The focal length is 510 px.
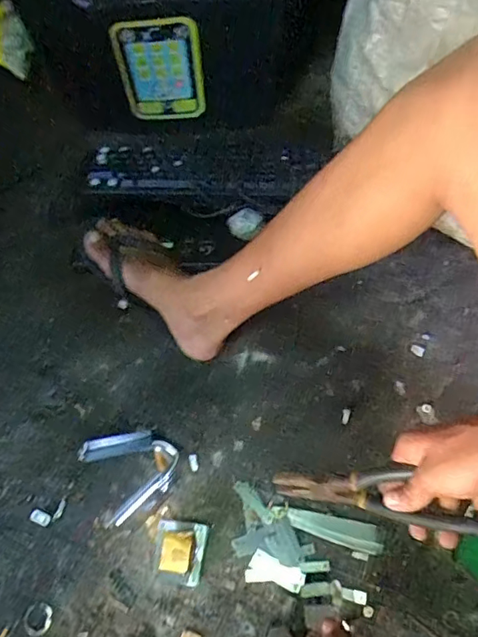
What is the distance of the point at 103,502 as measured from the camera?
651 millimetres

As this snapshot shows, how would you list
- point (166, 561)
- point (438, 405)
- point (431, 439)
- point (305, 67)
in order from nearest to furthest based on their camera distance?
point (431, 439) → point (166, 561) → point (438, 405) → point (305, 67)

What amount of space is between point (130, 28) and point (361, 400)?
0.603m

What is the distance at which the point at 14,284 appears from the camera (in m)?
0.783

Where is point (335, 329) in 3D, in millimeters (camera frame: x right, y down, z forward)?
(141, 16, 745)

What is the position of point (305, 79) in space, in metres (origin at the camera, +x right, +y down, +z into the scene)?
(0.125, -0.451, 0.961)

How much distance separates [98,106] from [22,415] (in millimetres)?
524

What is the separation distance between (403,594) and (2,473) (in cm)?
52.2

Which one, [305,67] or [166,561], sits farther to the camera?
[305,67]

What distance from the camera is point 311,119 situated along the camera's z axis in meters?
0.977

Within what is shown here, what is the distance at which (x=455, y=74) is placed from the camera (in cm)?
37.8

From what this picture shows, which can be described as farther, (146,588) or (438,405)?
(438,405)

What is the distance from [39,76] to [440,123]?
2.303 feet

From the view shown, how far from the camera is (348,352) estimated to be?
731 millimetres

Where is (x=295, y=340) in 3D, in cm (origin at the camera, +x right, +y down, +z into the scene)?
(8.2, 3.1, 73.6)

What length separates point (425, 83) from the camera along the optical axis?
406 millimetres

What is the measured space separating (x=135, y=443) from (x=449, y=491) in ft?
1.207

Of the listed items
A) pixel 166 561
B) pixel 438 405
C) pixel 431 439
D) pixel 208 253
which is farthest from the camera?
pixel 208 253

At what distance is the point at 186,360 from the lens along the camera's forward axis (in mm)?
712

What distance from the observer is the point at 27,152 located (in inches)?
34.21

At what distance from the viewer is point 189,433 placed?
2.231ft

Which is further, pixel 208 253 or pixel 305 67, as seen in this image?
pixel 305 67

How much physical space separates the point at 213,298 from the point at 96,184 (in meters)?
0.282
